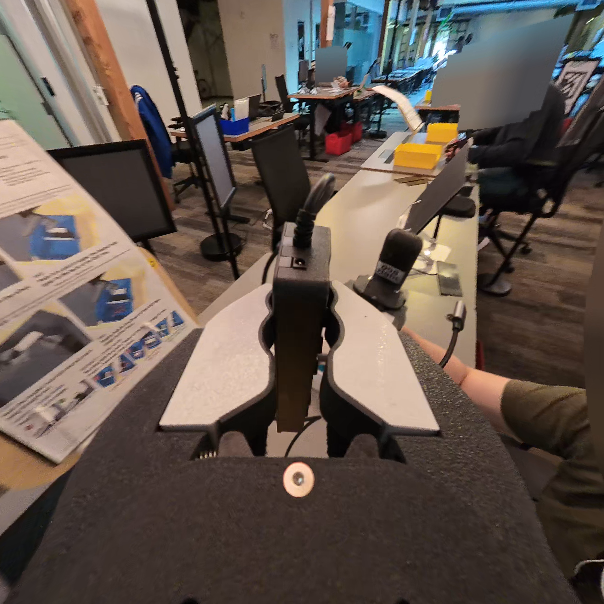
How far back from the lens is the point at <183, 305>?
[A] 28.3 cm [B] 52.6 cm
[B] 52.6 cm
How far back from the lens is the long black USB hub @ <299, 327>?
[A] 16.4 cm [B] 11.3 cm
[B] 11.3 cm
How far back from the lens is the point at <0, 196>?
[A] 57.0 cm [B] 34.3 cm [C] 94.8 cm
[B] 34.3 cm
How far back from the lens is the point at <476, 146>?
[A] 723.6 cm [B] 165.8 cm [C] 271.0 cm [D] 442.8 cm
[B] 165.8 cm
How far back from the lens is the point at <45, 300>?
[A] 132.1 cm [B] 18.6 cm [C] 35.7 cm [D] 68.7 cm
[C] 35.7 cm
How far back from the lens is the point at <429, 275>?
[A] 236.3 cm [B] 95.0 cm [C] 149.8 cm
[B] 95.0 cm
